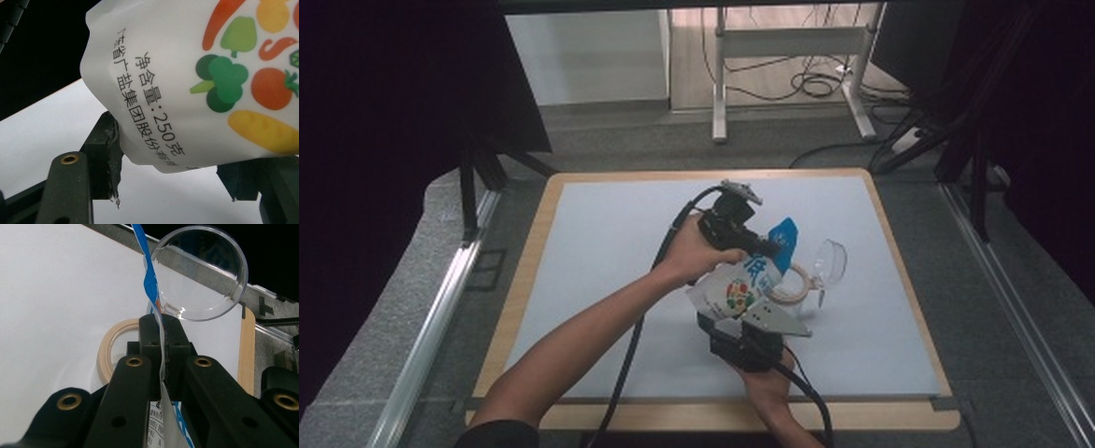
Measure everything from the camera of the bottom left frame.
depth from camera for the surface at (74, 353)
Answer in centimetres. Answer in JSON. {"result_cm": 25.3}
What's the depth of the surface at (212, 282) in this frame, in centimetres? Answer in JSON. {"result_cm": 17.2}
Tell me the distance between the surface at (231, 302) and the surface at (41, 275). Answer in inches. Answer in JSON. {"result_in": 10.4}
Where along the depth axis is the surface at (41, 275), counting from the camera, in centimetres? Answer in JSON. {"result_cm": 29.0}
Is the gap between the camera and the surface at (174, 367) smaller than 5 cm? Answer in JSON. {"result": false}
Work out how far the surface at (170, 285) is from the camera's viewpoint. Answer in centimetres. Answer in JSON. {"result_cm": 18.2}
